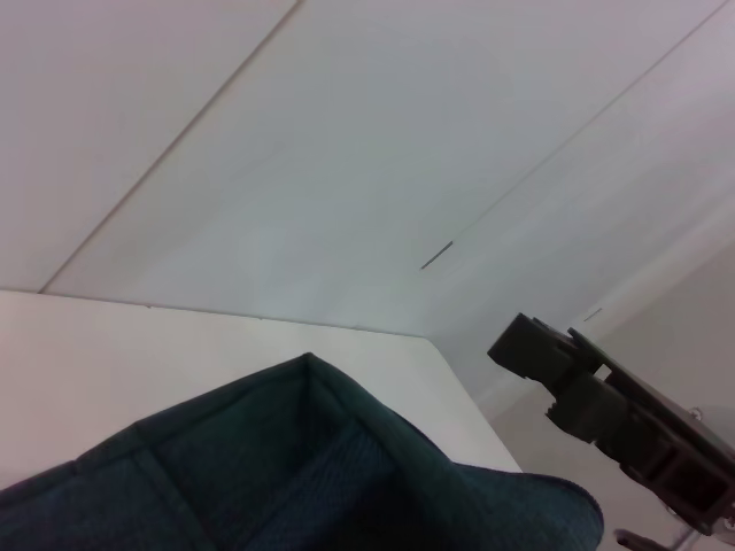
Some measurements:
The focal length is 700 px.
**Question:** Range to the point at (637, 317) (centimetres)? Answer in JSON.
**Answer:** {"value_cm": 155.3}

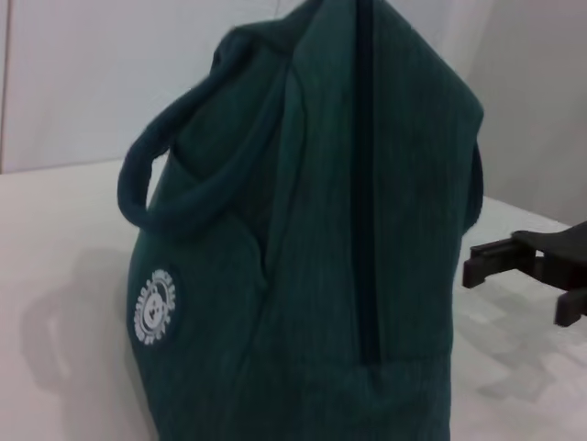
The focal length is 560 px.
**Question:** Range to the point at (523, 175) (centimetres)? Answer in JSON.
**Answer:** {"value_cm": 155.6}

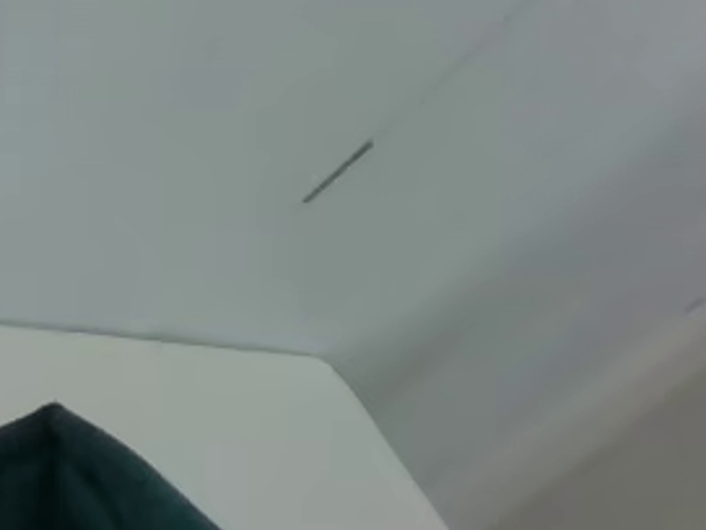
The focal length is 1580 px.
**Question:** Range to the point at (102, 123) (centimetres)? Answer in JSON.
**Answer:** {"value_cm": 56.3}

